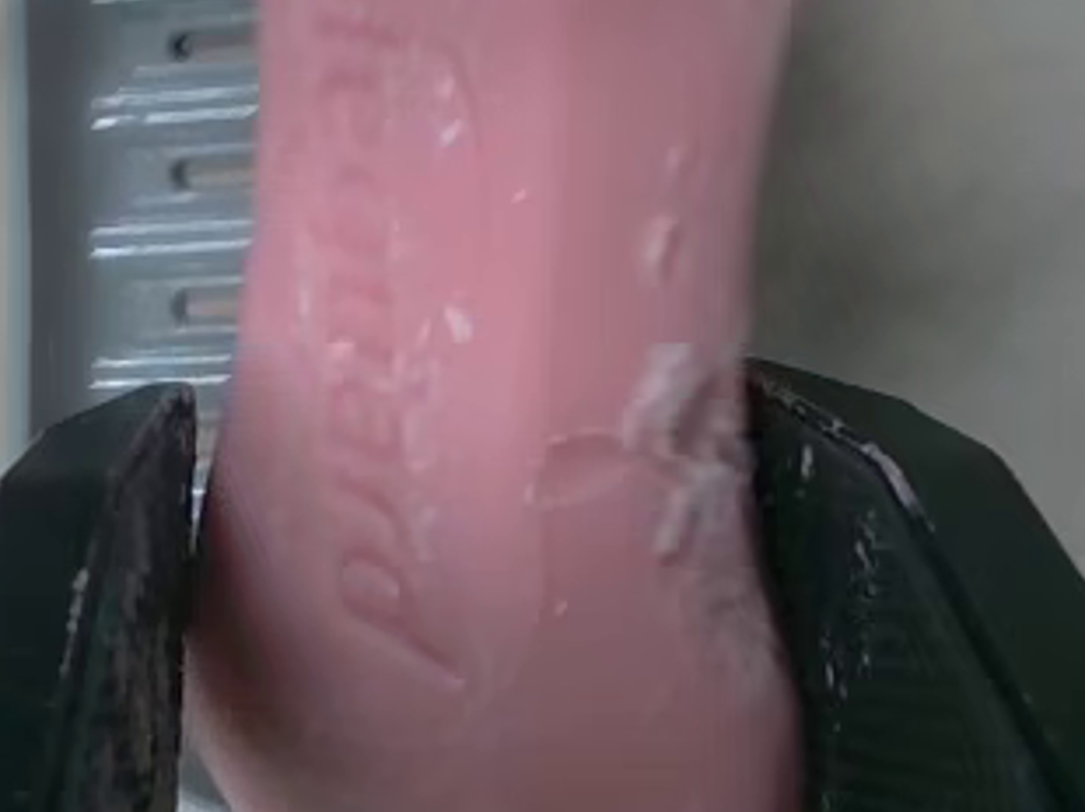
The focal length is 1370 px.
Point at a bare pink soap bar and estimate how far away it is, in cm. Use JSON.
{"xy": [495, 691], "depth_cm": 7.8}
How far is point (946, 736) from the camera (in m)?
0.07
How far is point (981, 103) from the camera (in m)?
0.10
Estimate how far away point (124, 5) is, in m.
0.12
